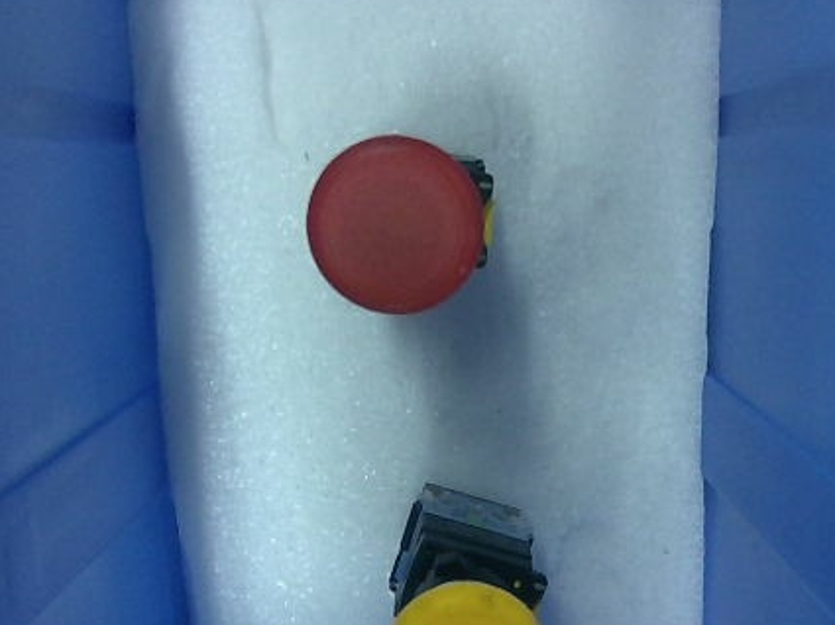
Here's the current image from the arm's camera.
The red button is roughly 1.5 inches across.
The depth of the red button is 7.5 inches.
